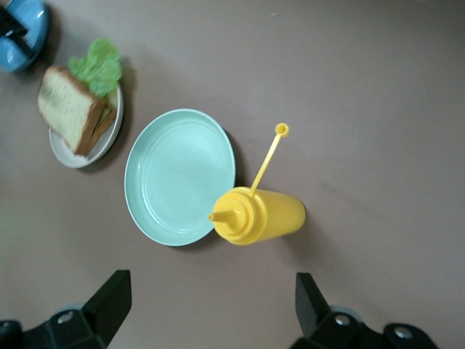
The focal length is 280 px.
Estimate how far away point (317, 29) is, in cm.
36.4
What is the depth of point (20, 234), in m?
0.609
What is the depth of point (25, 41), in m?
0.613
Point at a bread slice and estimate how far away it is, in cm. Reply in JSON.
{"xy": [80, 116], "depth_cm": 49.1}
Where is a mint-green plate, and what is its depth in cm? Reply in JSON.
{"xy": [182, 165], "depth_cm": 42.8}
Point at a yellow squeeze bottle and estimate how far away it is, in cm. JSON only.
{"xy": [248, 216], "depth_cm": 21.5}
